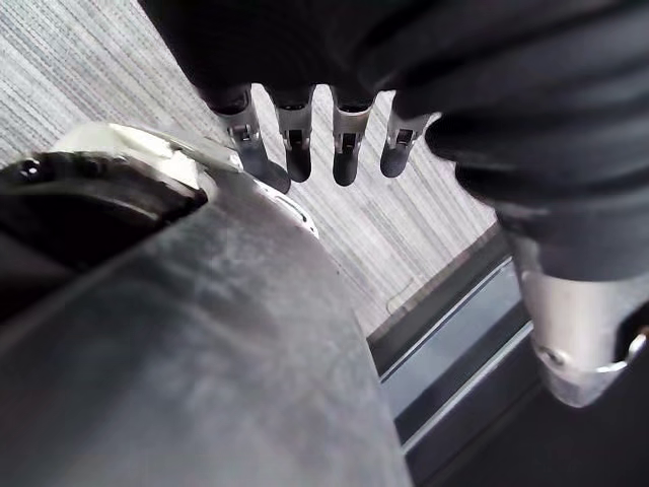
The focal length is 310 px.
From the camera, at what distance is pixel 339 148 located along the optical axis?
0.151 meters

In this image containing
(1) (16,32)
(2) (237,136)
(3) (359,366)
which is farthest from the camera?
(1) (16,32)

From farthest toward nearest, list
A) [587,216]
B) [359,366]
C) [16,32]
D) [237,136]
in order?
1. [16,32]
2. [237,136]
3. [359,366]
4. [587,216]

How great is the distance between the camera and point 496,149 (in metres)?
0.062

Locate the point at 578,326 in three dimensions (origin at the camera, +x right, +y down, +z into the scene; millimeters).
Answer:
(65, 19, 83)

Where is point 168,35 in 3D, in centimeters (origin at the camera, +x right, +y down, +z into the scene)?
(-3.9, -5.1, 7.3)

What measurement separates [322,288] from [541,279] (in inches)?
2.51

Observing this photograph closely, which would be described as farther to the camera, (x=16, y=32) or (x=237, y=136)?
(x=16, y=32)

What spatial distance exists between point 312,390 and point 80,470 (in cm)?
4.2

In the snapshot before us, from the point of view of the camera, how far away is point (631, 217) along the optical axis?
0.060m

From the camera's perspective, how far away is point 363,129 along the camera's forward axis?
0.139m

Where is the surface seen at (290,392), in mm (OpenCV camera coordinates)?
(-9, 31, 69)

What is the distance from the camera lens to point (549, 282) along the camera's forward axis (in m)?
0.079

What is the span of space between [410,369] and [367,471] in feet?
2.040

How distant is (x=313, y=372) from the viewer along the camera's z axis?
76 mm

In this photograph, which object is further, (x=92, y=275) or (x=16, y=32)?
(x=16, y=32)

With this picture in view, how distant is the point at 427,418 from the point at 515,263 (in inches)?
28.24

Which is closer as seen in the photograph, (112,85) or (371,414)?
(371,414)

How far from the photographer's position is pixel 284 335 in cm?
8.0

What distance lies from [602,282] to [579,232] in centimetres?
1.6

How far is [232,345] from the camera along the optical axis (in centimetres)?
7.1

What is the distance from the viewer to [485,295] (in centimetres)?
63.2
